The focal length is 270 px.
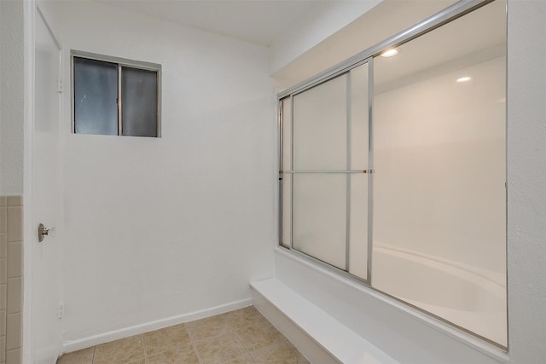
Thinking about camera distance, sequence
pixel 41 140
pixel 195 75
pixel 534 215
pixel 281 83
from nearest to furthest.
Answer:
pixel 534 215
pixel 41 140
pixel 195 75
pixel 281 83

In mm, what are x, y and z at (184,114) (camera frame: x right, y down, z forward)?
(-747, -570, 2305)

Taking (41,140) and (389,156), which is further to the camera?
(389,156)

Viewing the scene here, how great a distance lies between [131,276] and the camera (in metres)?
2.13

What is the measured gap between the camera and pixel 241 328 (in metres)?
2.23

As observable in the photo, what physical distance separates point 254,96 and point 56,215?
1.82 meters

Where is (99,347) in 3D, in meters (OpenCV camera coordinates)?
(-1.27, 1.21, 1.99)

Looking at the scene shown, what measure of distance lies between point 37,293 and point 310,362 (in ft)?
5.38

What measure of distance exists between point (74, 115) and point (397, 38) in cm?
223

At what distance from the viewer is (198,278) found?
2379 mm

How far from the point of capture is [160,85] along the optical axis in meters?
2.23

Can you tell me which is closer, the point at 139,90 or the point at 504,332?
the point at 504,332

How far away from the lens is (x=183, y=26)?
7.52 ft

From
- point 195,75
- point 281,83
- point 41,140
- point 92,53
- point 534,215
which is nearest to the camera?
point 534,215

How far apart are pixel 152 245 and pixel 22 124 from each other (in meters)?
1.29

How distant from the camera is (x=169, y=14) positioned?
7.03 ft

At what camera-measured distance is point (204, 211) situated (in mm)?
2402

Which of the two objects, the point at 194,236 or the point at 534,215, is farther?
the point at 194,236

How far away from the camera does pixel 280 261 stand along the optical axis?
2.64 m

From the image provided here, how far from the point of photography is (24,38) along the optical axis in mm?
1151

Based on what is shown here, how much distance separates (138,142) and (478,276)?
303cm

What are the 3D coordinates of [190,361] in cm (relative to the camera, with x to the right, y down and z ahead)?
(-55, 121, 183)

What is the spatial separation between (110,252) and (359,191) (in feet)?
6.24
